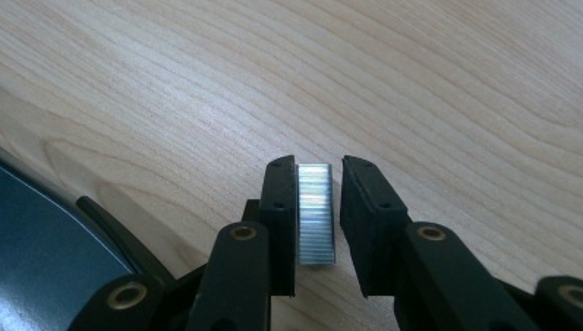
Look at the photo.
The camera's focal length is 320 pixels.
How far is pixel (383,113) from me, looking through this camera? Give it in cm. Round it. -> 13 cm
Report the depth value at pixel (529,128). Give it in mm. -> 131 mm
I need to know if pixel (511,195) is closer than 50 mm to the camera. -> No
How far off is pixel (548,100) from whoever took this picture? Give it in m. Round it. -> 0.13 m
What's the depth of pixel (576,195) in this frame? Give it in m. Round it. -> 0.12 m
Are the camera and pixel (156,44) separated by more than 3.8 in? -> Yes
